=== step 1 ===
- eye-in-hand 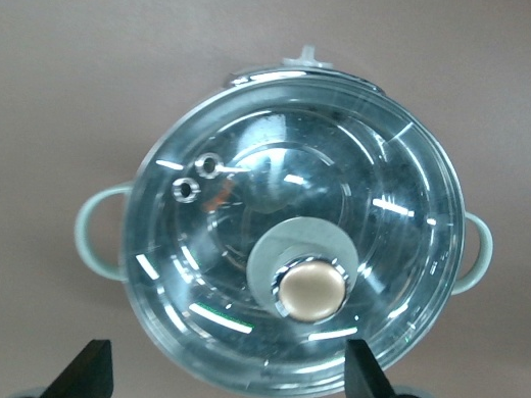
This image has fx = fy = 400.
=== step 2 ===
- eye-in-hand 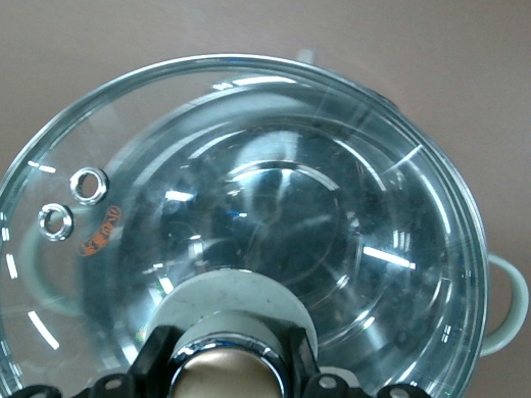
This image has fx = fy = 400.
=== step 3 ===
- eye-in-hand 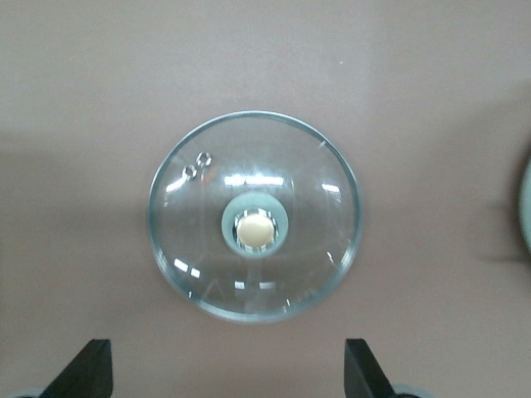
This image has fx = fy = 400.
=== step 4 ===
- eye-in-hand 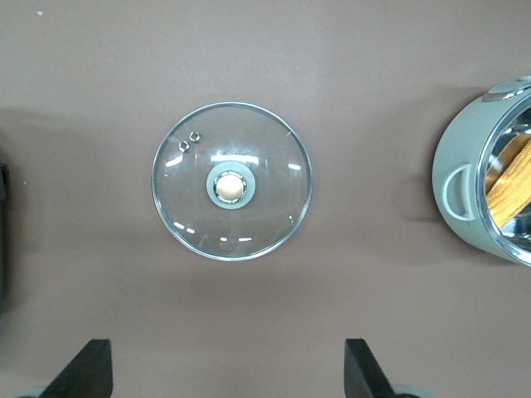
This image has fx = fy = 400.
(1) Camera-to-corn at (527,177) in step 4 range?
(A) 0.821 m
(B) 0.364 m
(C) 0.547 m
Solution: C
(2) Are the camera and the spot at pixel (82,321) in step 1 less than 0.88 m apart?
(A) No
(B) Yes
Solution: B
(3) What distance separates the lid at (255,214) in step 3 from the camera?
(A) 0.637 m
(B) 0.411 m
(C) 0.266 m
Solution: B
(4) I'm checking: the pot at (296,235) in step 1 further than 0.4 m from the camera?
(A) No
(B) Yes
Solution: A
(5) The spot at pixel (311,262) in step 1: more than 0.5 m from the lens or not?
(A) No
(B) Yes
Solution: A
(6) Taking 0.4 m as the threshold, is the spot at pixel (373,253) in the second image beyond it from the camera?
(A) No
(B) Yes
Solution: A
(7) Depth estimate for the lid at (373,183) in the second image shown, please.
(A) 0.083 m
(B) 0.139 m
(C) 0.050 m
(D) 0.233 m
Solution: D
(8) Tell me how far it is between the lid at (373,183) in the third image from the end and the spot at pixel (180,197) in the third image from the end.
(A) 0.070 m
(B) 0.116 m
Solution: B
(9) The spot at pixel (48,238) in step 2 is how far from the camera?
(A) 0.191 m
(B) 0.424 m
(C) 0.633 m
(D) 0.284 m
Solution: A
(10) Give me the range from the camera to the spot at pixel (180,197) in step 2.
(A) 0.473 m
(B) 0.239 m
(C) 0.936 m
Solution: B
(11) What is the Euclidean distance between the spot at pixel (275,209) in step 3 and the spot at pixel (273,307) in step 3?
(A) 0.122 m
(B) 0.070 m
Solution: A
